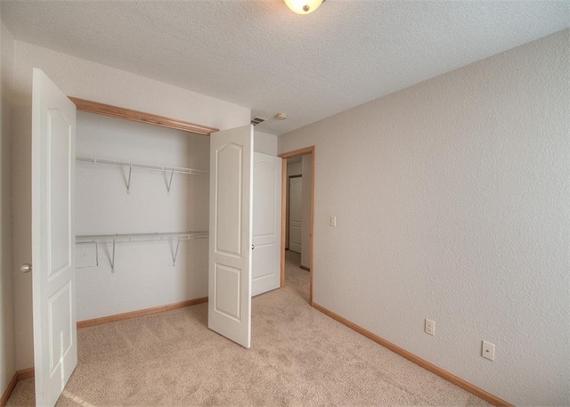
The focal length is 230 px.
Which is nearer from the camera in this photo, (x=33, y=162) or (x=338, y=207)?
(x=33, y=162)

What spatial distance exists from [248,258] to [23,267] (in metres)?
1.42

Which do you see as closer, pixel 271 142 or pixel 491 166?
pixel 491 166

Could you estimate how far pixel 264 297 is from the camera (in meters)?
3.35

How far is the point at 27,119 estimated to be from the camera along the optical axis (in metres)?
1.67

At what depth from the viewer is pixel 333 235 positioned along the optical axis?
283cm

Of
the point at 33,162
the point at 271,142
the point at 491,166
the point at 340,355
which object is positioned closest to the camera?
the point at 33,162

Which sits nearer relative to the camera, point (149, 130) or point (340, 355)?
point (340, 355)

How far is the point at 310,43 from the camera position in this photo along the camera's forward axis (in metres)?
1.58

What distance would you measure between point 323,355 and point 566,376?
1.53m

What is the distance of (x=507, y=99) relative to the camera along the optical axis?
1.58m

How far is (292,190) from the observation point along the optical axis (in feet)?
20.4

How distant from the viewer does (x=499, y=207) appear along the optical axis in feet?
5.28

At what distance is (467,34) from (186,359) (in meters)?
3.13

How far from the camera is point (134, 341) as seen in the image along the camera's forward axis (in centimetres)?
219

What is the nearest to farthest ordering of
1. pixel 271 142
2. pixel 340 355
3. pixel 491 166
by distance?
pixel 491 166 → pixel 340 355 → pixel 271 142

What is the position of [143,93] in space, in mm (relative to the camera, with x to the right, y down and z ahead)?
(-1281, -994, 2109)

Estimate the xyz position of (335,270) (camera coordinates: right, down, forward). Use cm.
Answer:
(60, 80, 279)

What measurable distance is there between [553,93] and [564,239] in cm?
88

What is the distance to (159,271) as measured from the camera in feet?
9.28

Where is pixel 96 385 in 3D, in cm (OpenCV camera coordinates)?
(-136, 131, 167)

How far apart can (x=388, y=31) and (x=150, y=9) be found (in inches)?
56.2

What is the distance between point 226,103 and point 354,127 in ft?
4.77
